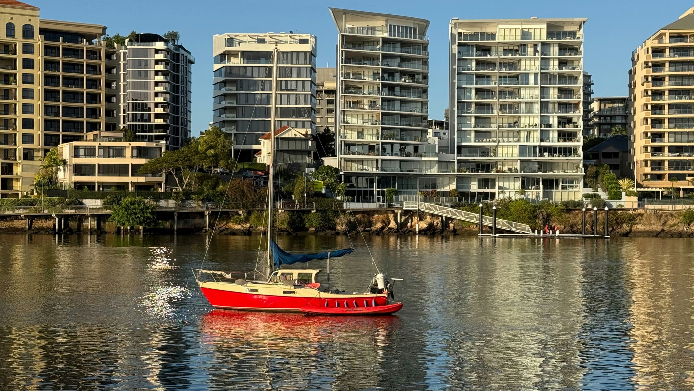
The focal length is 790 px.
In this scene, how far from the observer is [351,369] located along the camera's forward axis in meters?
36.0

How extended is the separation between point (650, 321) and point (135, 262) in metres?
47.7

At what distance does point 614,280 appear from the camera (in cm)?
6612

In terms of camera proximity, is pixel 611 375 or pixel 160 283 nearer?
pixel 611 375

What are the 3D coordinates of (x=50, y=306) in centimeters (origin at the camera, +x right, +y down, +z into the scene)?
(-1907, 715, 5047)

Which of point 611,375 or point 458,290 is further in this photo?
point 458,290

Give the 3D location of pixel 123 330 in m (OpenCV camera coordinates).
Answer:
(-12.36, 7.46, 43.47)

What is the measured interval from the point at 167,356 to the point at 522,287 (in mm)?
32412

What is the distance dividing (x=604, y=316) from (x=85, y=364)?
3137cm

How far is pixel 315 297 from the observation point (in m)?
46.8

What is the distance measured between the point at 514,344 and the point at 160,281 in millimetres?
31882

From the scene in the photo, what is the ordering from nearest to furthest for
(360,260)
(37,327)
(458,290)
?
(37,327) → (458,290) → (360,260)

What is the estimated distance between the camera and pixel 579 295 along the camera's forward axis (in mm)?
58031

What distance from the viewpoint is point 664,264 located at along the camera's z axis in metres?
78.2

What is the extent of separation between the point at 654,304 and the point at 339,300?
22.7 m

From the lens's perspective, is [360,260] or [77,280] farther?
[360,260]

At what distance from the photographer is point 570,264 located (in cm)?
7825

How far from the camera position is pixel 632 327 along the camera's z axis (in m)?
45.8

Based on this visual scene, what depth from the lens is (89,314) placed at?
1889 inches

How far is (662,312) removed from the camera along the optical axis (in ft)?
167

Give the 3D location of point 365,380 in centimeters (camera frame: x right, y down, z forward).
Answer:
(80, 805, 3434)

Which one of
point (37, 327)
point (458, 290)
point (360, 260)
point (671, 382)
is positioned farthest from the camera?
point (360, 260)

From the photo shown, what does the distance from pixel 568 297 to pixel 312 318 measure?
68.3 ft
